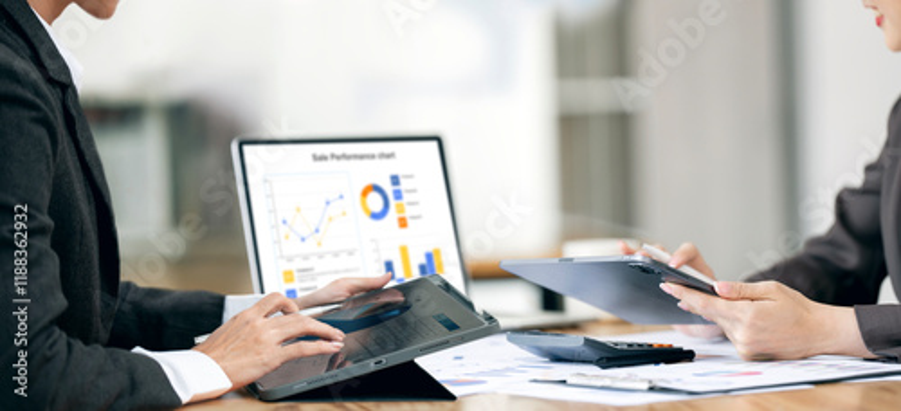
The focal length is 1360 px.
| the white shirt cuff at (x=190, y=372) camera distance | 1.18 m |
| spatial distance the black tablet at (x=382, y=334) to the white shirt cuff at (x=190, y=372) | 0.18 m |
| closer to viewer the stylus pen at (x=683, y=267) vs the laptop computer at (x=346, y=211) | the stylus pen |
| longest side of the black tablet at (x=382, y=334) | 0.22 m |
